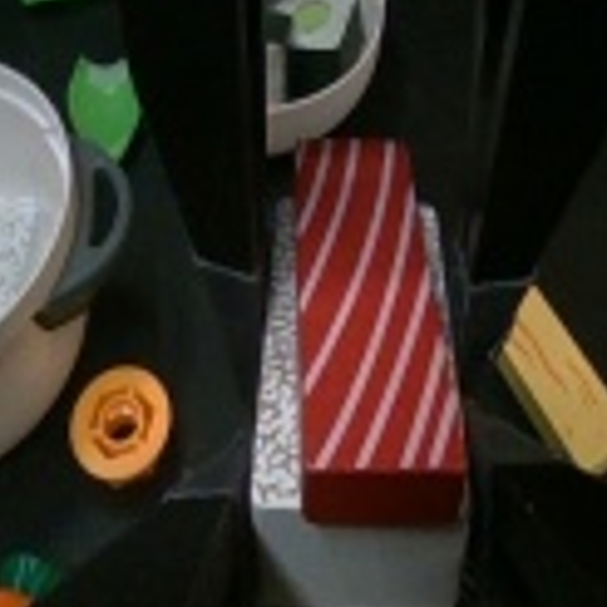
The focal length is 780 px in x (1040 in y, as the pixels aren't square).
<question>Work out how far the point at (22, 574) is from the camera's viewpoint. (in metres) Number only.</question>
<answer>0.242</answer>
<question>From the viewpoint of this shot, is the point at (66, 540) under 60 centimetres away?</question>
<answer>yes</answer>
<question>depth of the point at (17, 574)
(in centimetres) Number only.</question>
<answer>24.2</answer>
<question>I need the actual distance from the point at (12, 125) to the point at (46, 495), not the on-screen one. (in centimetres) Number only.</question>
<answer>10.9</answer>
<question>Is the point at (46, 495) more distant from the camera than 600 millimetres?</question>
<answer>no</answer>
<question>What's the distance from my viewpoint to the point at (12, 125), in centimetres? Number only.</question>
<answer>30.6</answer>
